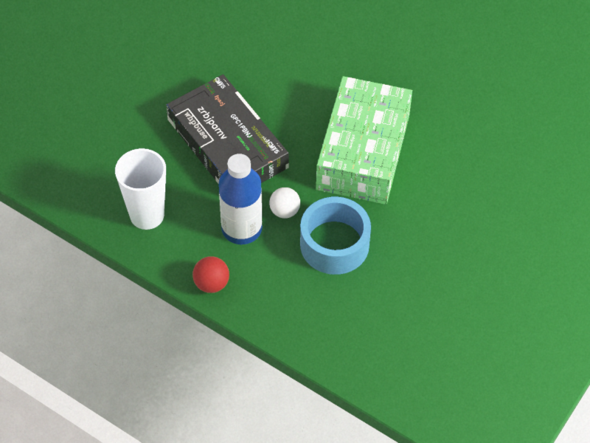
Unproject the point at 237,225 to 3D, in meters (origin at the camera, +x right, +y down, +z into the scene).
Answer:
(-0.077, 0.005, 2.013)

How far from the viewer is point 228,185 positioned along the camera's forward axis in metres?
1.96

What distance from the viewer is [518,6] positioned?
2288 millimetres

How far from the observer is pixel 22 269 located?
3024 mm

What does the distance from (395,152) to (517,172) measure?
19.0 centimetres

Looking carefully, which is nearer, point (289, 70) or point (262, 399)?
point (289, 70)

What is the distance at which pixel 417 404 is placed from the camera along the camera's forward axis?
1926 mm

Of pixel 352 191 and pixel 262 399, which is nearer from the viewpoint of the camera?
pixel 352 191

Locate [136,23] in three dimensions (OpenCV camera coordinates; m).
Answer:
(-0.241, -0.302, 2.264)

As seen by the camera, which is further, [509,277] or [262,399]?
[262,399]

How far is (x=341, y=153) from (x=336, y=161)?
0.01 m

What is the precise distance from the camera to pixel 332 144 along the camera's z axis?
6.787 feet

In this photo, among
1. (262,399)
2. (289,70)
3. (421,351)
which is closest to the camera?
(421,351)

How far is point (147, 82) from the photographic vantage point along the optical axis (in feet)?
7.23

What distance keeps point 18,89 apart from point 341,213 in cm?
52.6

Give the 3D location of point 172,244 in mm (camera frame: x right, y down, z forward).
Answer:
(-169, 32, 2053)

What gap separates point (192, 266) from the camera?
2.04m

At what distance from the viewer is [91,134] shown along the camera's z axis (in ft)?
7.06

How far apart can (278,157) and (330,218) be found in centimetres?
11.3

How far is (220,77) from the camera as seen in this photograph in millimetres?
2161

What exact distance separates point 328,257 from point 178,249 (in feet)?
0.70

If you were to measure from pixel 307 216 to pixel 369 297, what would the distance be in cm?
13.9

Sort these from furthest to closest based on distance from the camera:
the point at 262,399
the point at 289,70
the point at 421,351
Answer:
the point at 262,399, the point at 289,70, the point at 421,351
